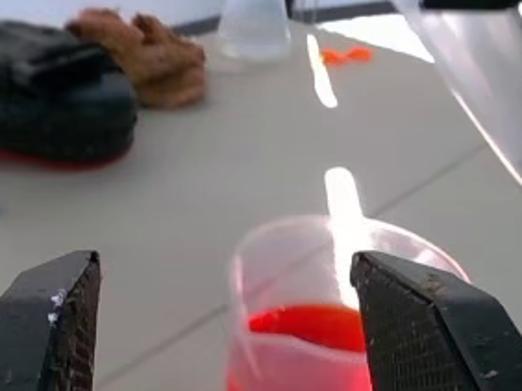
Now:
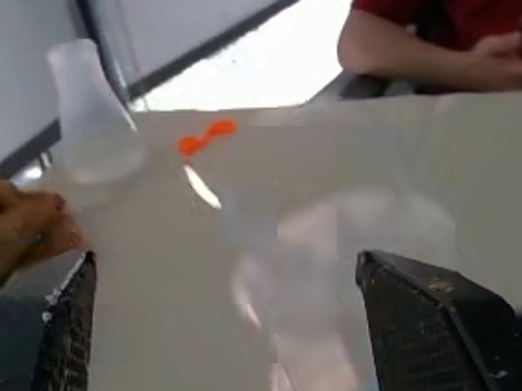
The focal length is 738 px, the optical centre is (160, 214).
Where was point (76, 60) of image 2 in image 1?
out of view
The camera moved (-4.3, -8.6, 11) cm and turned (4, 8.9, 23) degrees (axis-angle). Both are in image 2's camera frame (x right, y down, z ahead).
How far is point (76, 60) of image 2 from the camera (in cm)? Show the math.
Match in image 1: out of view, so can't triangulate
Depth by eye ~ 72.3 cm
